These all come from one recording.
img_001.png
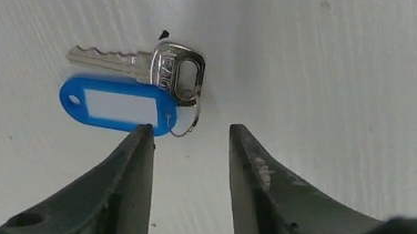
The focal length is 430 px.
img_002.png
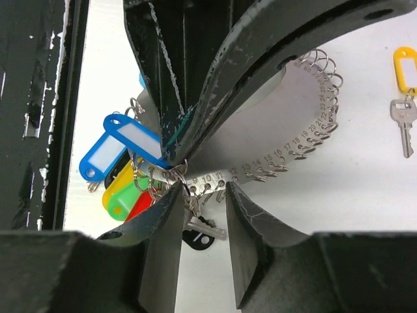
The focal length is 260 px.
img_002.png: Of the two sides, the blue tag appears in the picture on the left.
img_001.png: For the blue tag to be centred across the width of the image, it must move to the right.
